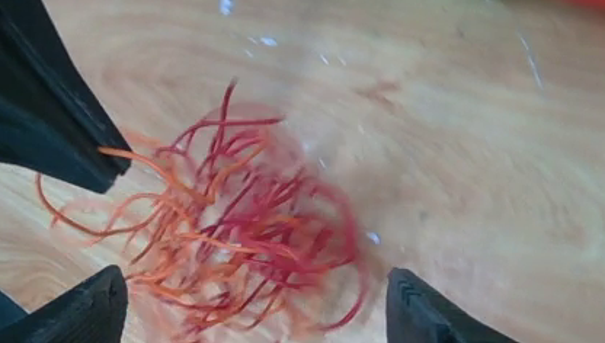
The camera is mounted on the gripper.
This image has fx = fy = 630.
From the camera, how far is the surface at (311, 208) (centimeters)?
about 31.1 cm
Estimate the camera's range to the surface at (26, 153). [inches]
about 7.2 in
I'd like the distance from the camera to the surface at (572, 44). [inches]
about 10.6 in
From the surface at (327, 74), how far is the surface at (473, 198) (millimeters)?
about 100 mm
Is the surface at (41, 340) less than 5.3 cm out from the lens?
no
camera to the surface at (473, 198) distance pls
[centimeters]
about 27.4 cm
